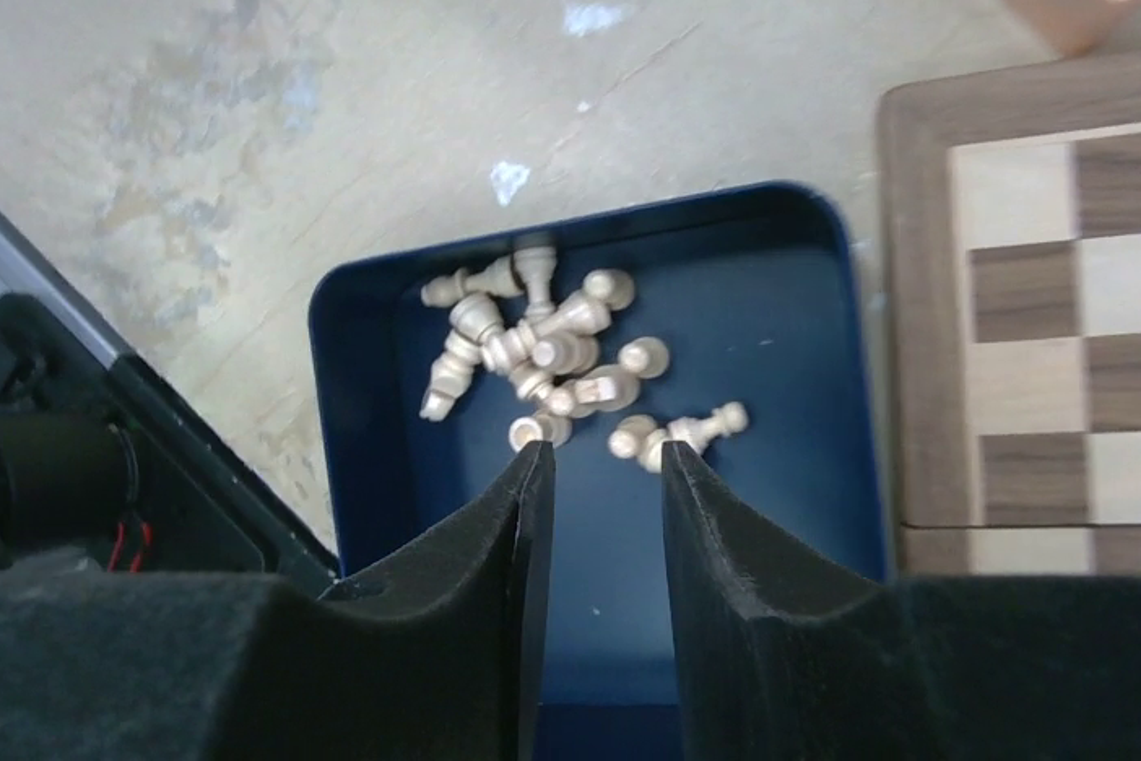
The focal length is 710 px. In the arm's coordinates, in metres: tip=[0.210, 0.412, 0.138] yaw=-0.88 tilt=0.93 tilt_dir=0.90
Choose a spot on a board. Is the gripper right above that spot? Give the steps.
Board: pixel (1086, 174)
Spot straight below the gripper: (700, 422)
Error right in the image: about 0.123 m
Error up in the image: about 0.078 m
Image right, in the arm's axes = (cos(yaw), sin(yaw)) = (cos(-0.88), sin(-0.88)) = (0.637, -0.771)
Image up, in the arm's axes = (-sin(yaw), cos(yaw)) = (0.771, 0.637)
Move = error right * image right + error up * image up = 0.123 * (0.637, -0.771) + 0.078 * (0.771, 0.637) = (0.138, -0.045) m
Target = tip + move = (0.210, 0.412) + (0.138, -0.045) = (0.348, 0.367) m
Distance to move = sqrt(0.138^2 + (-0.045)^2) = 0.145 m
Lined up (within 0.02 m)? 0.145 >= 0.02, so no
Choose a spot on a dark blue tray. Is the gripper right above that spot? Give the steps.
Dark blue tray: pixel (732, 256)
Spot straight below the gripper: (700, 422)
Error right in the image: about 0.013 m
Error up in the image: about 0.062 m
Image right, in the arm's axes = (cos(yaw), sin(yaw)) = (cos(-0.88), sin(-0.88)) = (0.637, -0.771)
Image up, in the arm's axes = (-sin(yaw), cos(yaw)) = (0.771, 0.637)
Move = error right * image right + error up * image up = 0.013 * (0.637, -0.771) + 0.062 * (0.771, 0.637) = (0.056, 0.029) m
Target = tip + move = (0.210, 0.412) + (0.056, 0.029) = (0.266, 0.441) m
Distance to move = sqrt(0.056^2 + 0.029^2) = 0.063 m
Lined up (within 0.02 m)? 0.063 >= 0.02, so no
